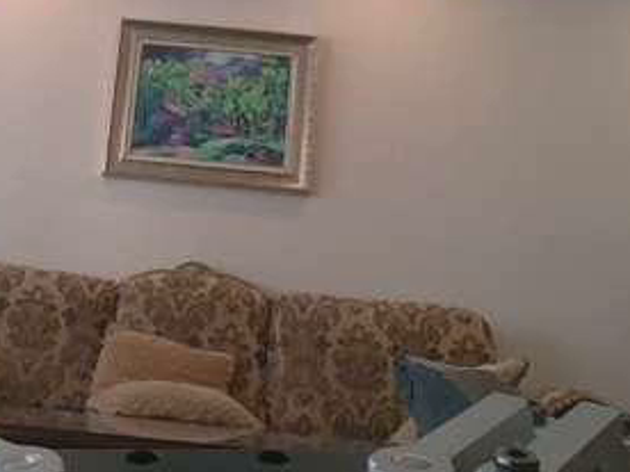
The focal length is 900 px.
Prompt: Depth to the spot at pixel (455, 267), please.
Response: It's about 3.555 metres away.

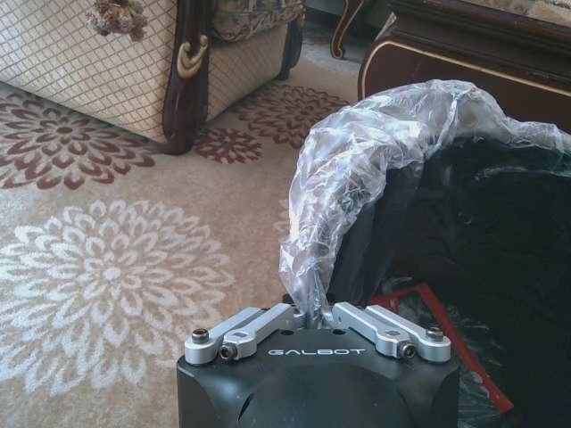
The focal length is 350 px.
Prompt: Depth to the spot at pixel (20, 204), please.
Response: It's about 0.757 metres away.

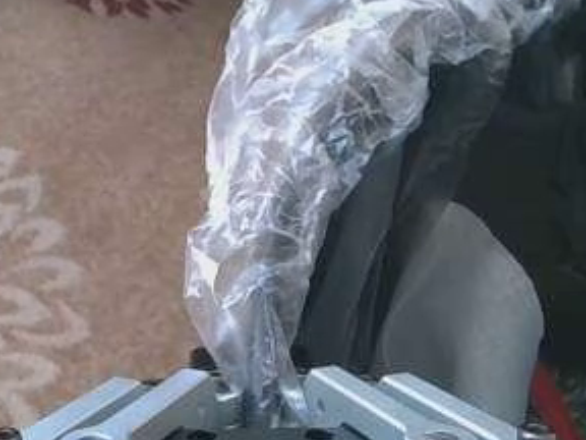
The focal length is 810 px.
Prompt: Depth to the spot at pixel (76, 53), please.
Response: It's about 0.847 metres away.

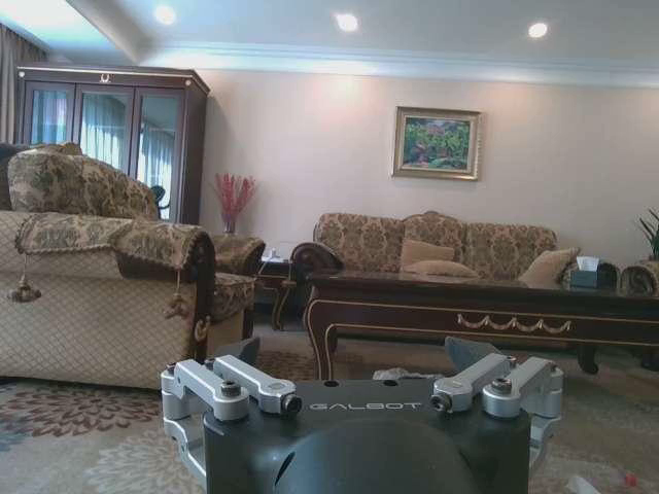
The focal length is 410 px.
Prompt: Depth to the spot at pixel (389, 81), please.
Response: It's about 3.799 metres away.

